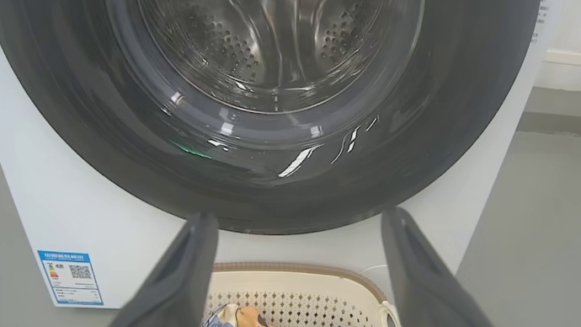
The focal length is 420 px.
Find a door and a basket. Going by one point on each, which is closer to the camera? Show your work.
Door: at (480, 64), depth: about 38.6 cm
Basket: at (311, 274), depth: about 56.2 cm
Depths: 38.6 < 56.2
Closer to the camera: door
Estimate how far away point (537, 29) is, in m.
0.415
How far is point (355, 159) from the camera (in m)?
0.448
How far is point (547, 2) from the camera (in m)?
0.401
